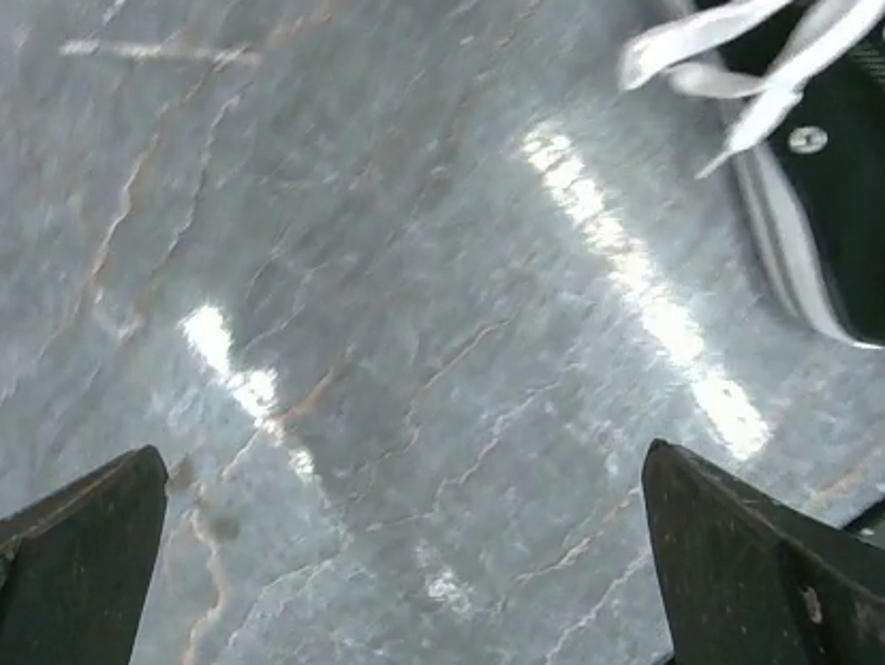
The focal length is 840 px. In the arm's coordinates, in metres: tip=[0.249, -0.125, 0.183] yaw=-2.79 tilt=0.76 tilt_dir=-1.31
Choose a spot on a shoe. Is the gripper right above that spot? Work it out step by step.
Shoe: pixel (824, 35)
Where the gripper would land: (368, 350)
Offset right in the image: about 0.139 m
Offset up in the image: about 0.103 m
Image right, in the arm's axes = (cos(yaw), sin(yaw)) = (cos(-2.79), sin(-2.79)) = (-0.939, -0.344)
Image up, in the arm's axes = (-sin(yaw), cos(yaw)) = (0.344, -0.939)
Move = offset right * image right + offset up * image up = 0.139 * (-0.939, -0.344) + 0.103 * (0.344, -0.939) = (-0.095, -0.145) m
Target = tip + move = (0.249, -0.125) + (-0.095, -0.145) = (0.154, -0.270) m
Distance to move = sqrt((-0.095)^2 + (-0.145)^2) = 0.173 m
Lined up (within 0.02 m)? 0.173 >= 0.02, so no
